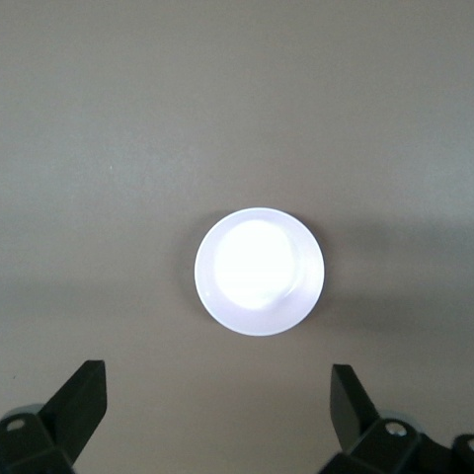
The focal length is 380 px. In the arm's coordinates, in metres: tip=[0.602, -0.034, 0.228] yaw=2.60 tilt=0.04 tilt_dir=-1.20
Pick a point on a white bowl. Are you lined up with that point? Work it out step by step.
White bowl: at (258, 269)
Spot straight below the gripper: (241, 288)
Offset right in the image ≈ 0.017 m
Offset up in the image ≈ 0.020 m
Image right, in the arm's axes = (cos(yaw), sin(yaw)) = (cos(2.60), sin(2.60)) = (-0.857, 0.516)
Image up, in the arm's axes = (-sin(yaw), cos(yaw)) = (-0.516, -0.857)
Move = offset right × image right + offset up × image up = 0.017 × (-0.857, 0.516) + 0.020 × (-0.516, -0.857) = (-0.025, -0.008) m
Target = tip + move = (0.602, -0.034) + (-0.025, -0.008) = (0.577, -0.042) m
Length of the move = √((-0.025)² + (-0.008)²) = 0.026 m
Lined up (within 0.02 m)? 0.026 ≥ 0.02, so no
